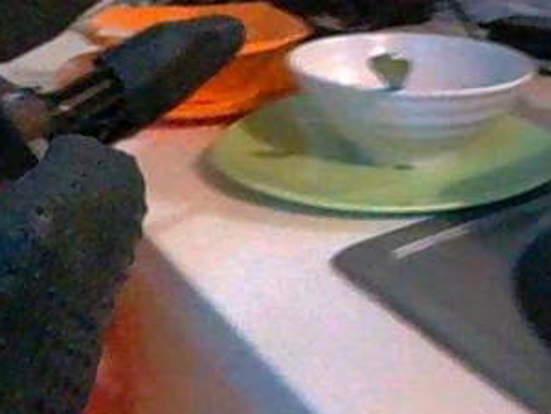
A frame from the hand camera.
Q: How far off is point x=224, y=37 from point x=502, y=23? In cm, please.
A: Somewhere around 56.3 cm.
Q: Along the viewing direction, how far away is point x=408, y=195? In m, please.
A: The camera is 0.447 m from point x=408, y=195.
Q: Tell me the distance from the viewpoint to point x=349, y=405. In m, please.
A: Approximately 0.302 m.
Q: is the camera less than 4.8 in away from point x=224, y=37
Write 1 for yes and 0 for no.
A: 0
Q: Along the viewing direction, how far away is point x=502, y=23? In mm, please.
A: 751 mm, roughly.
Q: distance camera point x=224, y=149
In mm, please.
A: Its depth is about 515 mm.
